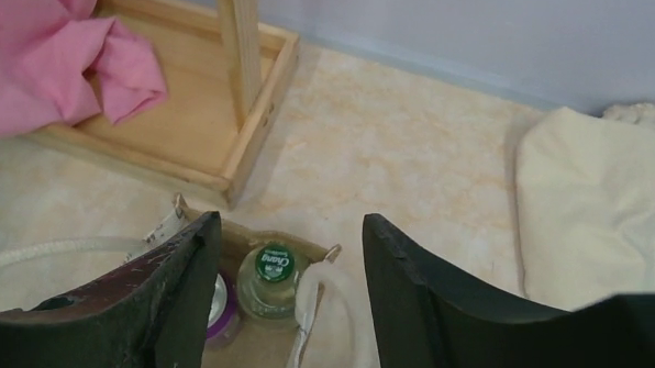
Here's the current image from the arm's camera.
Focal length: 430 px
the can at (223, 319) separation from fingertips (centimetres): 22
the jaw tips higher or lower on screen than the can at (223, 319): higher
